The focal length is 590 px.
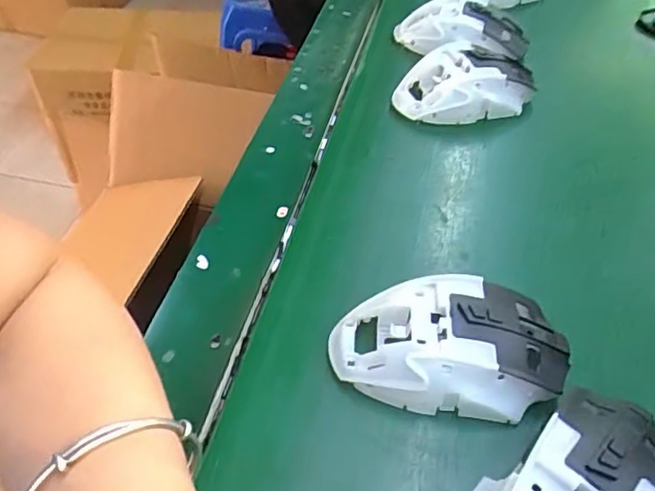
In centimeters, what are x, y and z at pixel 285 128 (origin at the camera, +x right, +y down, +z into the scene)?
(-3.1, -8.7, 43.9)

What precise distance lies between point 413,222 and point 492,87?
0.461ft

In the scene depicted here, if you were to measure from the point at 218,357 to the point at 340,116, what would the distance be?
235 mm

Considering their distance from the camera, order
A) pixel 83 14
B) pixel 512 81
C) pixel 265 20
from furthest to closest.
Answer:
pixel 83 14, pixel 265 20, pixel 512 81

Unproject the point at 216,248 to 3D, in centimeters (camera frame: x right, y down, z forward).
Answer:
(-6.7, 0.2, 35.9)

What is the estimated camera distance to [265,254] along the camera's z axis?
35.5 cm

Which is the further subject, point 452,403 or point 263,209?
point 263,209

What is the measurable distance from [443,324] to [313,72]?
0.947 feet

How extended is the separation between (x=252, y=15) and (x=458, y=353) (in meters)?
1.110

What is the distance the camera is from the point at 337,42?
0.526 metres

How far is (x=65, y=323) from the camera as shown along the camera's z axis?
0.823 feet

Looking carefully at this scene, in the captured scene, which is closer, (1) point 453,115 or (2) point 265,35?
(1) point 453,115

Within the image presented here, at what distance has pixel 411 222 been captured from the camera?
38.0 centimetres

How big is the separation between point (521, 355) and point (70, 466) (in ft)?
0.656

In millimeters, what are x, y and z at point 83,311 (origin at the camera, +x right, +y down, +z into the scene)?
(-106, 29, 258)

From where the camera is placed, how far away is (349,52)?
513 mm

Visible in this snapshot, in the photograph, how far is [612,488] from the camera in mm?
229

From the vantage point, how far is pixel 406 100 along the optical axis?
1.496ft

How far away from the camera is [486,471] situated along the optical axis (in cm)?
26.6

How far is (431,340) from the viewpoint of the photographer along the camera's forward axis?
11.10 inches

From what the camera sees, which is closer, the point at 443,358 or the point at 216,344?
the point at 443,358

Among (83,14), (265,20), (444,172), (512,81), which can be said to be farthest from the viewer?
(83,14)

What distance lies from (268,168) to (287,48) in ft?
2.846
